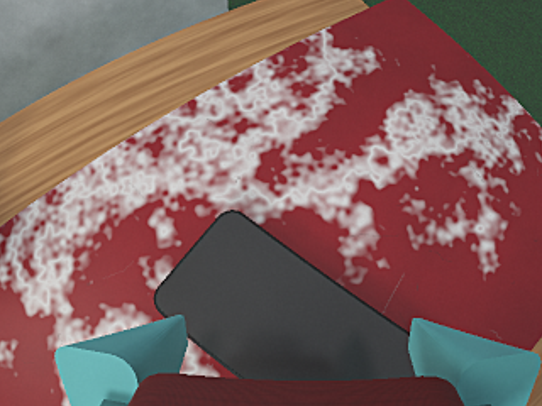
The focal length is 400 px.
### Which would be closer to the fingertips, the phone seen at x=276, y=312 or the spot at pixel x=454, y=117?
the phone seen at x=276, y=312

